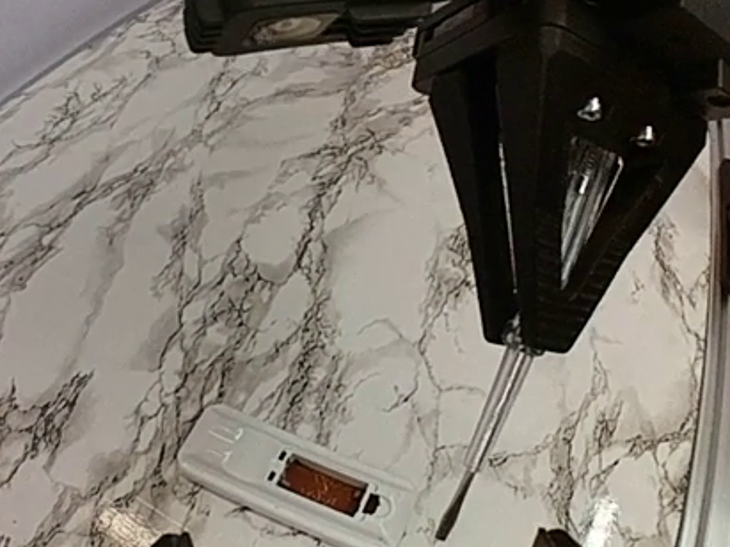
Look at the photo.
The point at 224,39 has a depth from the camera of 12 centimeters.
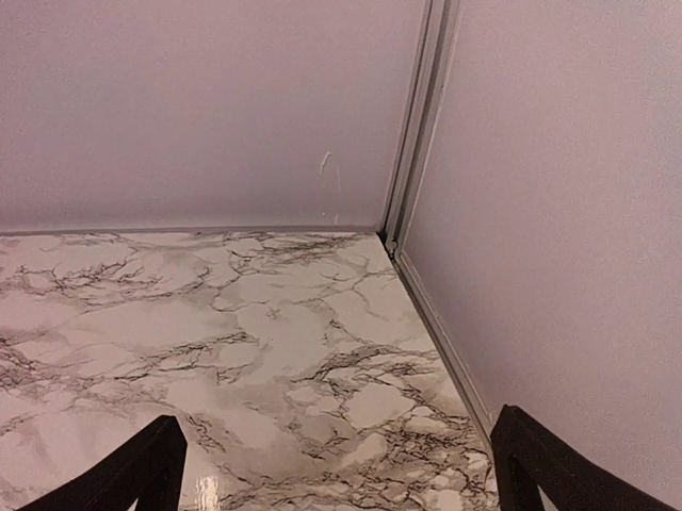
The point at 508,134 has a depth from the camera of 30 centimeters.
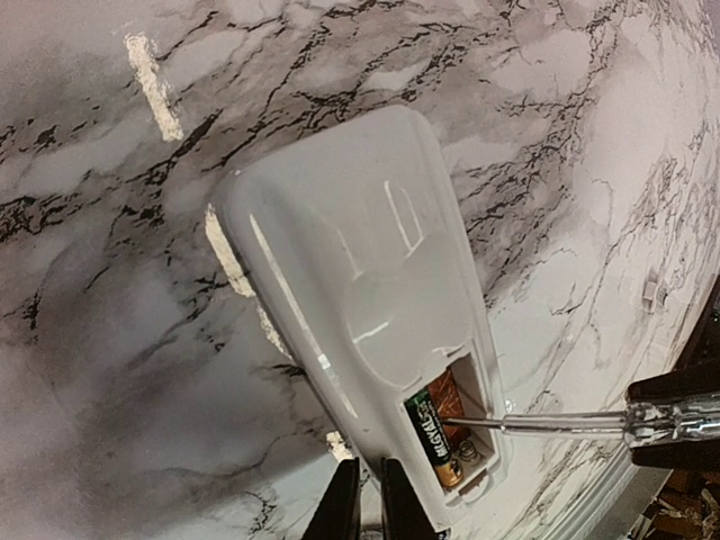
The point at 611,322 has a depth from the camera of 18 centimeters.
